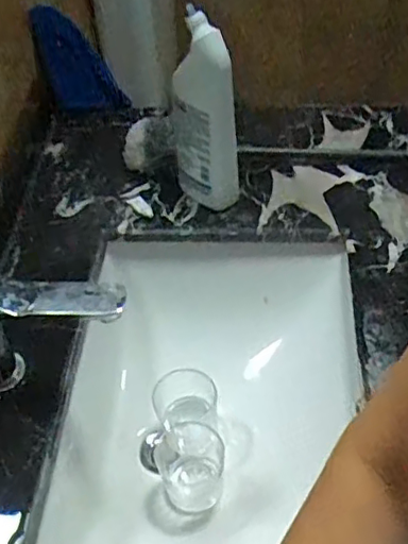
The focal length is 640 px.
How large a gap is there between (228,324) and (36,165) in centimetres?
33.2

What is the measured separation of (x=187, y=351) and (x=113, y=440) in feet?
0.454

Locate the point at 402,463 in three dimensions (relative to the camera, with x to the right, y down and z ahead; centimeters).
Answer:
(11.6, 11.2, 36.7)

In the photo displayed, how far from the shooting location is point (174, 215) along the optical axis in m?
0.796

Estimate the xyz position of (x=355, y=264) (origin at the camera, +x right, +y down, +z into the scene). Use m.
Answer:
(0.173, -0.009, 0.736)

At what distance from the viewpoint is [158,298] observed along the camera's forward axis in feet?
2.453

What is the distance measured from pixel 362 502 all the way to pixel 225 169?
49.8cm

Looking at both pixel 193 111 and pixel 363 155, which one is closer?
pixel 193 111

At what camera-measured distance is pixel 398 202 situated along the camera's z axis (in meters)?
0.812

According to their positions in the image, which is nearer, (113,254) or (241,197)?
(113,254)

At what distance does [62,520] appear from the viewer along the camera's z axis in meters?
0.721

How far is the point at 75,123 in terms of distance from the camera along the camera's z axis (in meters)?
0.959

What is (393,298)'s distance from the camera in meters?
0.699

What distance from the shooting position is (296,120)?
35.70 inches

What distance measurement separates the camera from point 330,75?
920 mm

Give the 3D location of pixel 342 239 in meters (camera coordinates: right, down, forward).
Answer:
(0.165, -0.038, 0.769)

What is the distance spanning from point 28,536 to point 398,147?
667 millimetres

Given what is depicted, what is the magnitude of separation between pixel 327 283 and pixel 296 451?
0.661 feet

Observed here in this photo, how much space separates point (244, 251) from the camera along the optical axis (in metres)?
0.775

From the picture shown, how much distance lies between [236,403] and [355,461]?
14.56 inches

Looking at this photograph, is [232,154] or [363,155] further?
[363,155]
